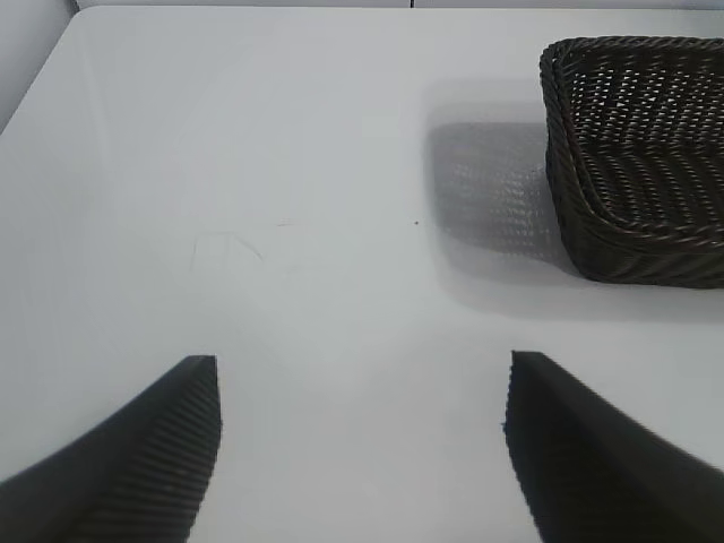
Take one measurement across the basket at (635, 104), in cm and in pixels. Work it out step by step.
True size ≈ 19.4 cm
Edge pixels: (632, 37), (632, 282)
Size in the image = 282 − 37 = 245 px
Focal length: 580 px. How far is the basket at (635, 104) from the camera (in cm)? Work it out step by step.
Depth = focal length × true size / size in the image = 580 × 19.4 / 245 = 45.9 cm
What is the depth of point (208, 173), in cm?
49.7
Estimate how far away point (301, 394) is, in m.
0.370
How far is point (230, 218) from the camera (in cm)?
46.4
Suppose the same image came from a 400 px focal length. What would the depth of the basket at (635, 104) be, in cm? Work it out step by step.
Depth = focal length × true size / size in the image = 400 × 19.4 / 245 = 31.7 cm
